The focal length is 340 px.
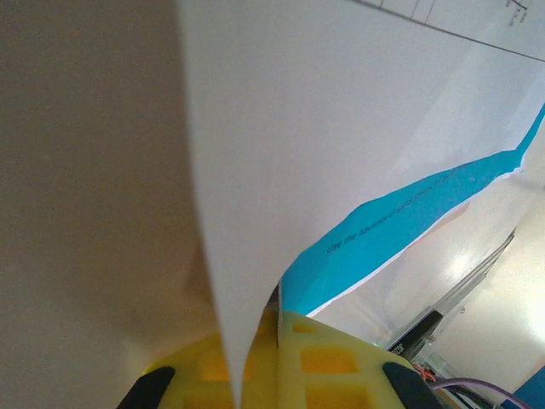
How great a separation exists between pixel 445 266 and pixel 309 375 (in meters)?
0.224

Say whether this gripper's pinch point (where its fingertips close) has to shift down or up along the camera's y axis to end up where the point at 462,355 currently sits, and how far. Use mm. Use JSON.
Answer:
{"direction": "down", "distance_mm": 236}

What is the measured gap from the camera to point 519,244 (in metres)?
0.474

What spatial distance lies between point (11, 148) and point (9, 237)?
1.3 centimetres

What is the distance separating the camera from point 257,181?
69 millimetres

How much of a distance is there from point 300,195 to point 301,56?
0.111ft

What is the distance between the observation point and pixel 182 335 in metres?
0.082

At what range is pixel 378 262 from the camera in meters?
0.142

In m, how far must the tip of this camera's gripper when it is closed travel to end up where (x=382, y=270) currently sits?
0.077

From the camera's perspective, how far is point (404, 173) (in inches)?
4.46

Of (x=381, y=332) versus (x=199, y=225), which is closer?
(x=199, y=225)

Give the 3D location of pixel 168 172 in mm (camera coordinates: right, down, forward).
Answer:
(-17, -5, 55)

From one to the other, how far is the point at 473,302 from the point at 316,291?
1.825 feet

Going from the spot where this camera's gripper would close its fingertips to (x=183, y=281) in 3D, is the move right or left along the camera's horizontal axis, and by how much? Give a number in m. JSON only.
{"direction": "left", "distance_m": 0.021}

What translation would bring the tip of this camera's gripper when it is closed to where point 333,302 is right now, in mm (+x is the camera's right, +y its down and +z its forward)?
(23, 6, 45)

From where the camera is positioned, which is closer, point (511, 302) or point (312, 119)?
point (312, 119)

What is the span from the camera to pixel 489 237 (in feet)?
1.025

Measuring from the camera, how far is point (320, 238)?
0.099m

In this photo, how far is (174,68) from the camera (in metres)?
0.047

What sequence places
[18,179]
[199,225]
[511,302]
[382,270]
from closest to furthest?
1. [18,179]
2. [199,225]
3. [382,270]
4. [511,302]

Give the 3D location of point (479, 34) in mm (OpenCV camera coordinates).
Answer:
(58, -47, 92)

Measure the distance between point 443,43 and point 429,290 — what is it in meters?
0.224

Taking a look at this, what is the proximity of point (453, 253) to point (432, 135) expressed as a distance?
0.162 meters

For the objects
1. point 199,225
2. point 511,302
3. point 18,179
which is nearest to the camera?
point 18,179

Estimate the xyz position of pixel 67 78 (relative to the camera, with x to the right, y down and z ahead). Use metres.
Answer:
(-0.025, -0.015, 0.040)

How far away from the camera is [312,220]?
9.1cm

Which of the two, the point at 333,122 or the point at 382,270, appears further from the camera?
the point at 382,270
